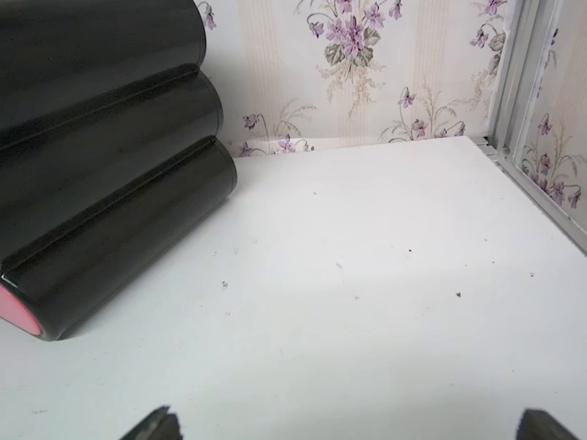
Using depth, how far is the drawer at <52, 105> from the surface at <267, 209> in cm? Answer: 18.8 cm
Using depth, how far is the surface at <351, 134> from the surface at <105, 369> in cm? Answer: 38.0 cm
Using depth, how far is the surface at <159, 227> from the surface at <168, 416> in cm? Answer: 21.7 cm
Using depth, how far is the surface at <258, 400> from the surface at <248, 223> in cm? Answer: 16.9 cm
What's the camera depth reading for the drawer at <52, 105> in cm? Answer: 22.3 cm
